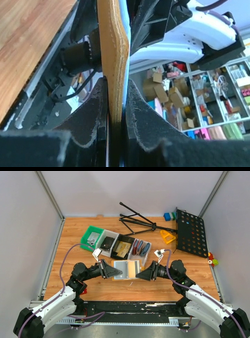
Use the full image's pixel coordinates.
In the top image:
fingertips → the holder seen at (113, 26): 2 in
